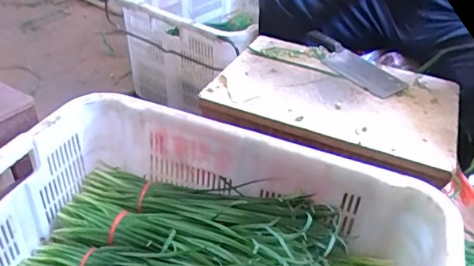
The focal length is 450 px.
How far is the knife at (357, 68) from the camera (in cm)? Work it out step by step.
Edges: (307, 33), (401, 91)
Real size across the view ~ 24.8 cm
Size in pixels = sqrt((401 - 307)**2 + (91 - 33)**2) = 110 px
Distance from the camera = focal length * real size / size in pixels = 450 * 24.8 / 110 = 101.5 cm
